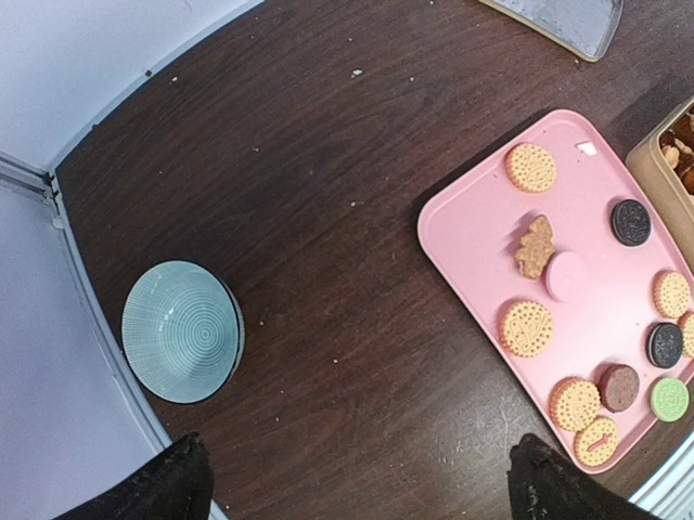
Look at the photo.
Euclidean distance to the pink tray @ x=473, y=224 from fingertips = 24.7 cm
the tan cookie @ x=531, y=167 relative to gripper = right: 15.3 cm; up: 5.1 cm; forward: 24.3 cm
gripper tip distance to the teal bowl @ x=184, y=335 = 24.4 cm
